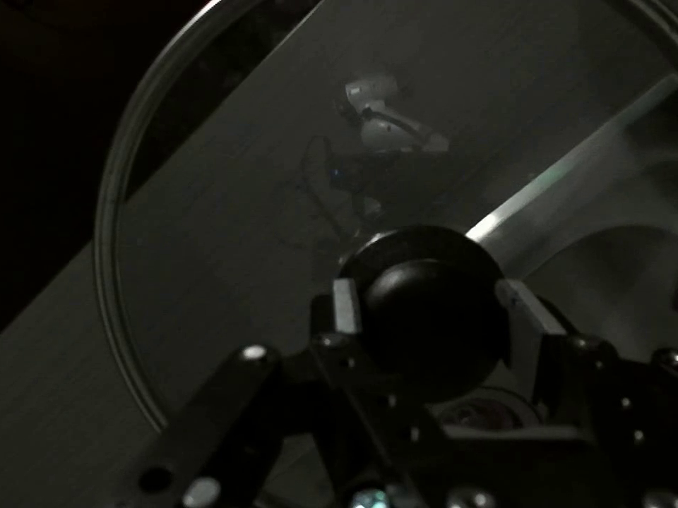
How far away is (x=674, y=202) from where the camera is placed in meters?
0.234

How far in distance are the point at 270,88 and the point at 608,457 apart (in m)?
0.196

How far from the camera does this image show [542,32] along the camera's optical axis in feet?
0.723

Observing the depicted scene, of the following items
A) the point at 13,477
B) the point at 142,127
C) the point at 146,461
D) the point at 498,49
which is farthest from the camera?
the point at 13,477

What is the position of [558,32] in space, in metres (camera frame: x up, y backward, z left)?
(0.093, -0.220, -0.092)

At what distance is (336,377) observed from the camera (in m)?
0.110

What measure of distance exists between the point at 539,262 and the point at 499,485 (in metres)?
0.182

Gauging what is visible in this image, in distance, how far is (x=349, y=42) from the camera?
0.736 feet

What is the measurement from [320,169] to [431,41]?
73mm

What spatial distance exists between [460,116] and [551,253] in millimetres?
76

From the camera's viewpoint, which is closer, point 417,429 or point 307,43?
point 417,429

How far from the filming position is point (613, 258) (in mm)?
244

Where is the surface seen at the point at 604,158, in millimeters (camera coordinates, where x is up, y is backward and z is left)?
(42, -228, -116)

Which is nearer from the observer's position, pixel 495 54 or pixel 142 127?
pixel 142 127

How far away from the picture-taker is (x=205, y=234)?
248 millimetres

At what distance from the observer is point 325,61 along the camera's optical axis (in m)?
0.226

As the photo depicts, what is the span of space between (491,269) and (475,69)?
4.11 inches

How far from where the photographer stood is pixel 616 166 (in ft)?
0.751

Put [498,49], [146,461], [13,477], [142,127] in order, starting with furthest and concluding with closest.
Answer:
[13,477] → [498,49] → [142,127] → [146,461]

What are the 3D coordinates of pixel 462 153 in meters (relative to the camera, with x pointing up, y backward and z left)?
(0.045, -0.234, -0.055)

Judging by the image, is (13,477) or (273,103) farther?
(13,477)

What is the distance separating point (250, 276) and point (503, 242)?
12.1cm

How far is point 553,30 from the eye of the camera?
22.0 centimetres
